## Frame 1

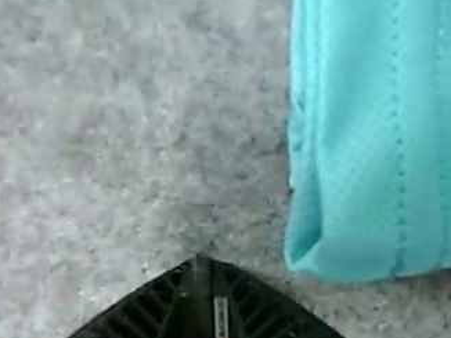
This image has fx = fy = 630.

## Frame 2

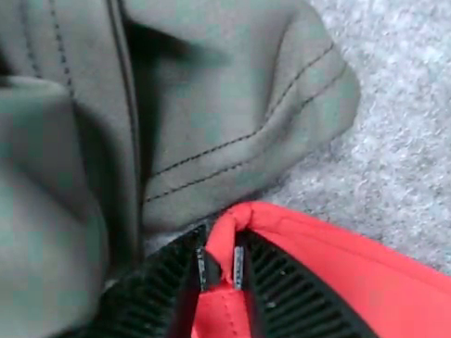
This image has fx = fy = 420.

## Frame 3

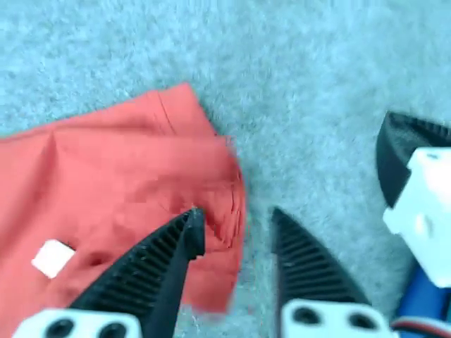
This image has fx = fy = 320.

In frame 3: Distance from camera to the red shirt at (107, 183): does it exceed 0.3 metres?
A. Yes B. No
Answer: B.
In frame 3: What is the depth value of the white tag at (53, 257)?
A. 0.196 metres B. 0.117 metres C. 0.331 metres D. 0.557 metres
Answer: A.
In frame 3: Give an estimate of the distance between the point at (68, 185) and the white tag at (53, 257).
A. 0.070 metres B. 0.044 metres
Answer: B.
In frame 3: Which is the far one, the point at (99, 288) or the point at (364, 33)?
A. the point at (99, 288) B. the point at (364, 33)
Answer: B.
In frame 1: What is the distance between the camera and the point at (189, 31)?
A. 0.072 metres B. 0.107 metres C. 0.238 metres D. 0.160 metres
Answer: B.
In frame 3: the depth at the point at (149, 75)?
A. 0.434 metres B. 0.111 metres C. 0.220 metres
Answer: C.
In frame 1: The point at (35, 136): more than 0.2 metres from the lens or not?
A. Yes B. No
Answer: B.
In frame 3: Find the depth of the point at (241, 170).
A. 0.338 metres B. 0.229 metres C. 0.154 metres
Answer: B.
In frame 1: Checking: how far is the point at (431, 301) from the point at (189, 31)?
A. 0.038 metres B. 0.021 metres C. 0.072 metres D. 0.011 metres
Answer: C.
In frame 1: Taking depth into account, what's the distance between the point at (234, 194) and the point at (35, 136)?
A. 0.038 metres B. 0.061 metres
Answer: A.
